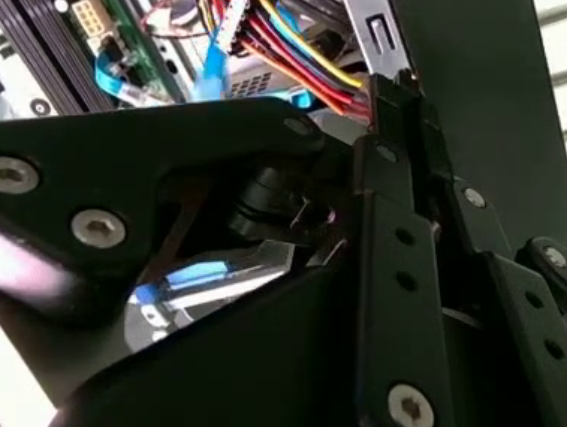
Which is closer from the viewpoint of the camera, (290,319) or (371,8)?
(290,319)

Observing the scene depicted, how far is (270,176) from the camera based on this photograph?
4.34 inches

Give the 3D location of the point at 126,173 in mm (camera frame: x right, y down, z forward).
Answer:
(-22, -6, 85)

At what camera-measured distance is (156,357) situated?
69 millimetres

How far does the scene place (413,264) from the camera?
3.45 inches

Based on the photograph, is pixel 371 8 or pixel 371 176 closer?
pixel 371 176

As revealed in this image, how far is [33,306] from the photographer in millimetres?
75

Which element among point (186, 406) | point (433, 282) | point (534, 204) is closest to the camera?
point (186, 406)

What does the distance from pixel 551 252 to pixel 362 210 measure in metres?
0.05

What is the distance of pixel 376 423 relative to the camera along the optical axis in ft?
0.21

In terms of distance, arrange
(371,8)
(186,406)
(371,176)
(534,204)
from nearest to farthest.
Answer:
1. (186,406)
2. (371,176)
3. (371,8)
4. (534,204)

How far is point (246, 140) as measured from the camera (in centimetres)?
10.4

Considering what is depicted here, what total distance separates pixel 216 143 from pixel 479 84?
0.09m

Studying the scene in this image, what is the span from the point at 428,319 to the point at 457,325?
0.040ft

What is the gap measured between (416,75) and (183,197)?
0.303 feet

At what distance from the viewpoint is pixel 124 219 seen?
0.259 ft

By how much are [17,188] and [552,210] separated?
0.16 meters

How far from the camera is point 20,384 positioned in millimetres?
74

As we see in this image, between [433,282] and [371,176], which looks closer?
[433,282]

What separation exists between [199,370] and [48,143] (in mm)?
38

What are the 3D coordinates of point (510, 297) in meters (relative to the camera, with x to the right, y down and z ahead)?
(0.035, 0.013, 0.089)

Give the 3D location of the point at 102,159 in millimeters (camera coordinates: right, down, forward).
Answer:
(-25, -8, 85)

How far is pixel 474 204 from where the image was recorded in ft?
0.38
